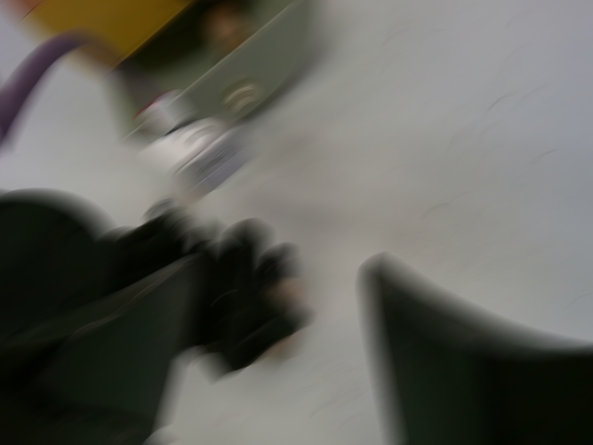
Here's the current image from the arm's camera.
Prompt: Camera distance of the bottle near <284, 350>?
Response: 318mm

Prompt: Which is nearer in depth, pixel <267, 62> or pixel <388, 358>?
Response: Pixel <388, 358>

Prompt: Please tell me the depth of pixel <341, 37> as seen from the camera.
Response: 384mm

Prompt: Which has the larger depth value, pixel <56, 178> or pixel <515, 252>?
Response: Pixel <56, 178>

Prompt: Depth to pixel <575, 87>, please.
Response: 287mm

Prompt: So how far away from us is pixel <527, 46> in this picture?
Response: 308mm

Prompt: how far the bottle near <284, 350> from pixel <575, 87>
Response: 323mm

